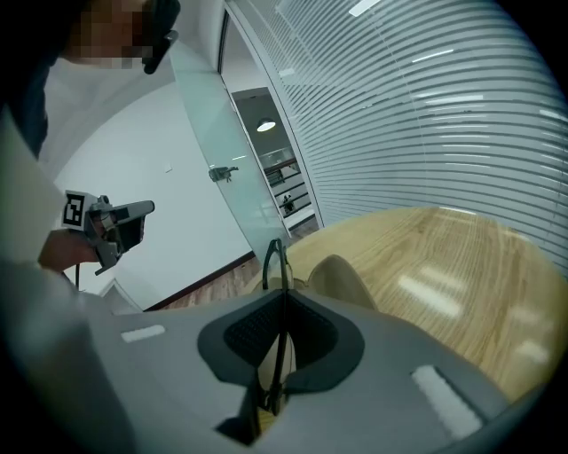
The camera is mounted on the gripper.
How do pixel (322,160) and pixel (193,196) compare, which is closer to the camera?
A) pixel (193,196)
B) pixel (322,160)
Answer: B
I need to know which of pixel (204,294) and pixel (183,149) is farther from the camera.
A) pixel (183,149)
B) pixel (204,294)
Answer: B
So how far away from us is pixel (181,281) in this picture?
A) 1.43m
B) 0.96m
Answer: A
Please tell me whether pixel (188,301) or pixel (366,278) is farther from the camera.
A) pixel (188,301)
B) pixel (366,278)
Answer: A
